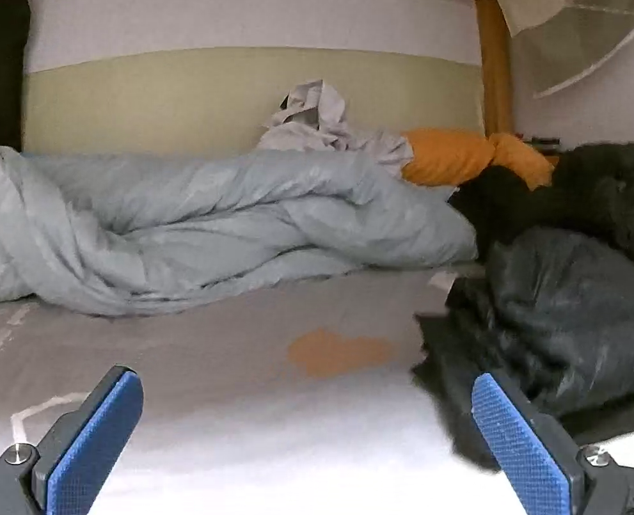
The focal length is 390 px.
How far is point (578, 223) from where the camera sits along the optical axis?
0.466m

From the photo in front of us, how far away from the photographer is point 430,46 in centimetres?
112.3

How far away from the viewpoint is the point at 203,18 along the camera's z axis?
918mm

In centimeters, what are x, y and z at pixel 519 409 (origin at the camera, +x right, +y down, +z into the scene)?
(5.3, 3.9, 8.7)

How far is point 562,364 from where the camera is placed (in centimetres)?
22.9

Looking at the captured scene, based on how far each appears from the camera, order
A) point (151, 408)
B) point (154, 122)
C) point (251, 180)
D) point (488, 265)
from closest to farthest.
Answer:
point (488, 265), point (151, 408), point (251, 180), point (154, 122)

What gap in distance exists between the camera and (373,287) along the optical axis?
69.6cm

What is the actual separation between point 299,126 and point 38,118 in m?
0.737

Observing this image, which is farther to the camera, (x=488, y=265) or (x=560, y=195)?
(x=560, y=195)

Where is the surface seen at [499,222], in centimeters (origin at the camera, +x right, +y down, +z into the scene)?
(40.5, -7.6, 80.7)

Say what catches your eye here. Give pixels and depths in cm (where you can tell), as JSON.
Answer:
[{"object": "crumpled grey duvet", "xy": [102, 220]}, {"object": "orange pillow", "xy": [455, 155], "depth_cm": 99.4}, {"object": "bed", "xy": [241, 436], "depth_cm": 31.9}]

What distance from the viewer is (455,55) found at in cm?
115.4

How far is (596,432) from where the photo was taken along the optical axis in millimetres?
242

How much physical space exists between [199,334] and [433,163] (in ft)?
2.472

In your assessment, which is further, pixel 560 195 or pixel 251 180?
pixel 251 180

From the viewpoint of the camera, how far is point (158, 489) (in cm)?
24.7

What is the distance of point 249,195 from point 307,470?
0.513 metres

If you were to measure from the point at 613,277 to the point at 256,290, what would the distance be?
54.3cm
